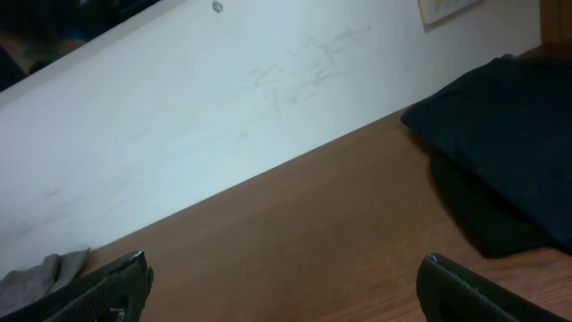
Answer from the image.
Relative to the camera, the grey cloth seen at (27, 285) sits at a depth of 63.7 cm.
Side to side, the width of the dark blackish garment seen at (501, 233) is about 5.7 cm.
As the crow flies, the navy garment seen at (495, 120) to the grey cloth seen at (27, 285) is 95.4 cm.
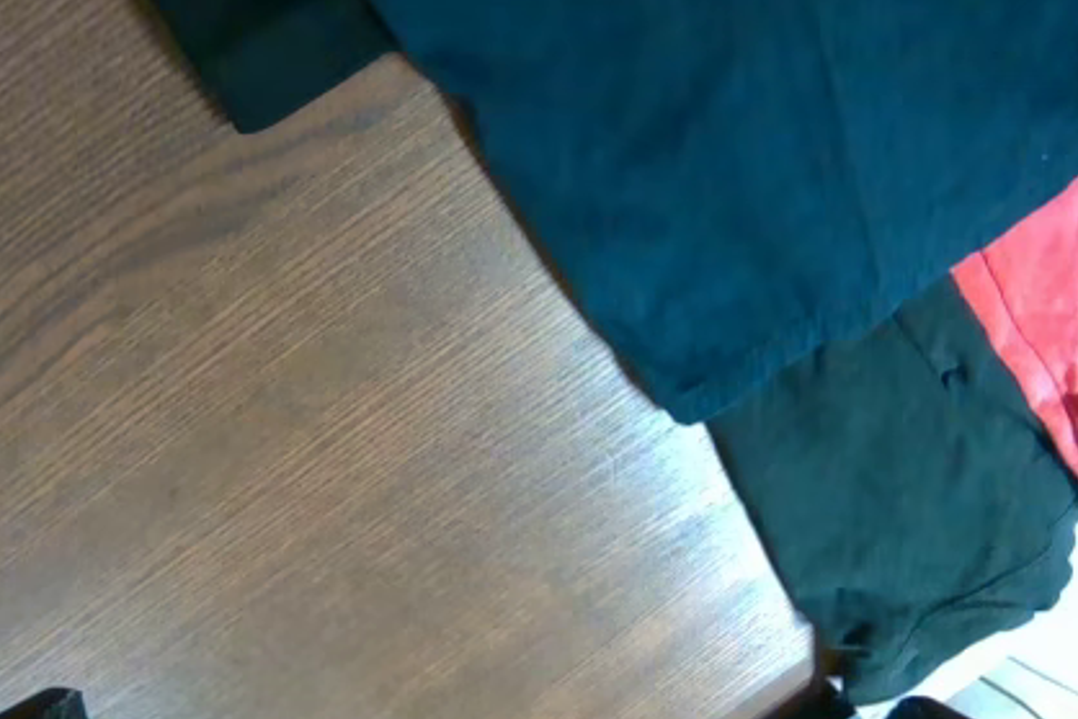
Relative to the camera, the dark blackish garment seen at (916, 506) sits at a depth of 34.2 cm.
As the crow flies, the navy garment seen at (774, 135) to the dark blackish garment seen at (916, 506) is 17.2 cm.
